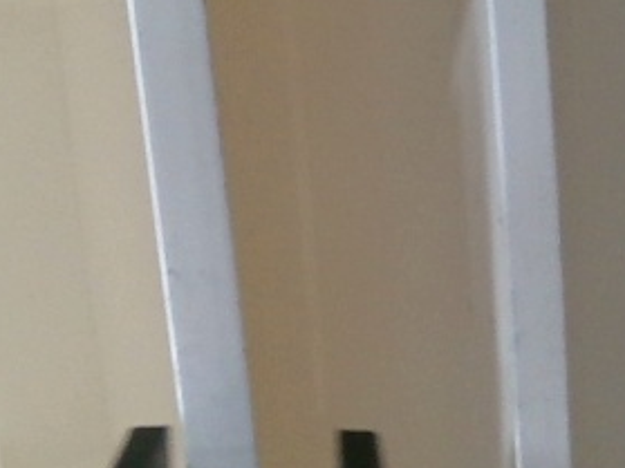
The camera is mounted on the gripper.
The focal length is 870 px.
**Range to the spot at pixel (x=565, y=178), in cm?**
22.3 cm

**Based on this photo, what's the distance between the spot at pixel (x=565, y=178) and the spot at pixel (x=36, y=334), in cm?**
33.5 cm

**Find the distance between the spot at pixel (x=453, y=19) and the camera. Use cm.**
17.1 cm

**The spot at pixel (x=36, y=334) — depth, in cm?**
47.1 cm

